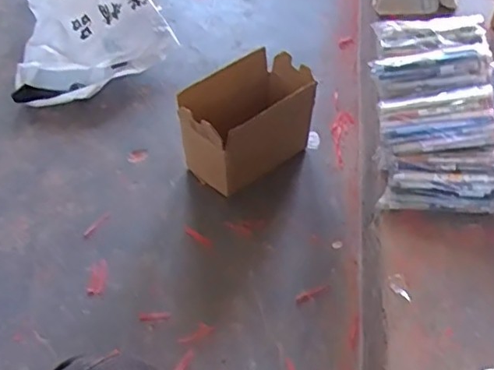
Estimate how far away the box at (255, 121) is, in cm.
96.8
